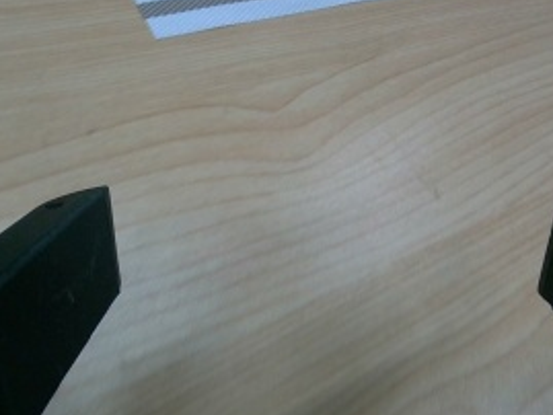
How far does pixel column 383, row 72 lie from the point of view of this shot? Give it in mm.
191 mm
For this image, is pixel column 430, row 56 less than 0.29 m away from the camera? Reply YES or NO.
YES
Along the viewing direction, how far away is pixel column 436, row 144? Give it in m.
0.171 m
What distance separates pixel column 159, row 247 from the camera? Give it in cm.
13.4 cm
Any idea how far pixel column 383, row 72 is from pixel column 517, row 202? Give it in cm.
7.6 cm
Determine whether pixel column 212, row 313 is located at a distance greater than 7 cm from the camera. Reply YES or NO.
YES
